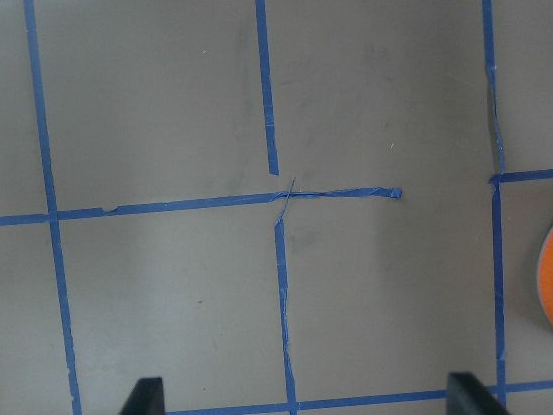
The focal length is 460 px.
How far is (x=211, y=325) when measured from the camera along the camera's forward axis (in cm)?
51.1

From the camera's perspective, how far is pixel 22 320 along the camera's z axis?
506 mm

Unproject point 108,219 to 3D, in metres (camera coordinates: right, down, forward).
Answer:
(-0.182, 0.013, 0.499)

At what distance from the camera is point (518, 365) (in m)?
0.523

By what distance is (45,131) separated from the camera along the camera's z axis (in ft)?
1.610

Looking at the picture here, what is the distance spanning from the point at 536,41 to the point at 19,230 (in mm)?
587

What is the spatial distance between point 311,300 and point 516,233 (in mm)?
235

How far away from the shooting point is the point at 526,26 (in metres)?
0.493

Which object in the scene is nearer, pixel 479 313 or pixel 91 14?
pixel 91 14

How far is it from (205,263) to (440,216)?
0.260 metres

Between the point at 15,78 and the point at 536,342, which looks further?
the point at 536,342

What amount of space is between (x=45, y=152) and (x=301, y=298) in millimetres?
318

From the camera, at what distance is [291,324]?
513mm

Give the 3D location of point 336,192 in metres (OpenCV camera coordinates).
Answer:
(0.065, -0.016, 0.503)

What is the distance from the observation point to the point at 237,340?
51.3 centimetres

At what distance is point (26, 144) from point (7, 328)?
20.5cm

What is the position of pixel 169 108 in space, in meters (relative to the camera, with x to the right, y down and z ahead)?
(-0.113, -0.105, 0.492)

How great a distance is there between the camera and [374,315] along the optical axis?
514 mm

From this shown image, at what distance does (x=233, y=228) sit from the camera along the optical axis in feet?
1.650

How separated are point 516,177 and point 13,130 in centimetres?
54.1
